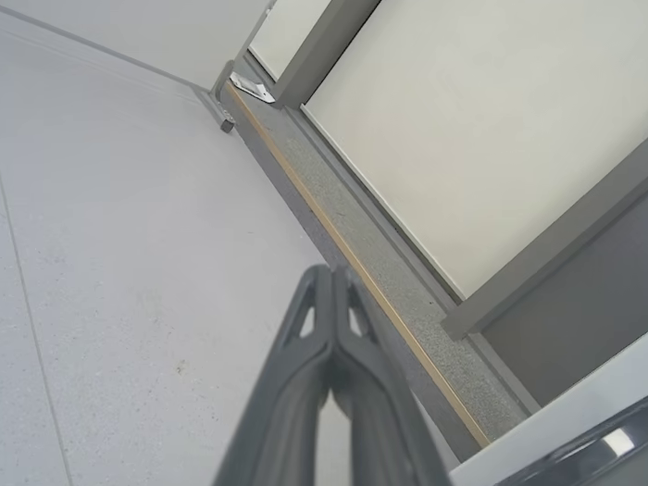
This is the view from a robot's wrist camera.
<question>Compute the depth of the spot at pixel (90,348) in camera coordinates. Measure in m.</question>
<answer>0.882 m</answer>
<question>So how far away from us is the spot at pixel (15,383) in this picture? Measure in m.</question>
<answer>0.750 m</answer>
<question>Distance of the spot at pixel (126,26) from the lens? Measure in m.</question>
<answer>1.598 m</answer>
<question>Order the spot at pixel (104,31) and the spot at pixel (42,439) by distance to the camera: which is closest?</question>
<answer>the spot at pixel (42,439)</answer>
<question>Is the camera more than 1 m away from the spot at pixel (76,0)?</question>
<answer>yes</answer>
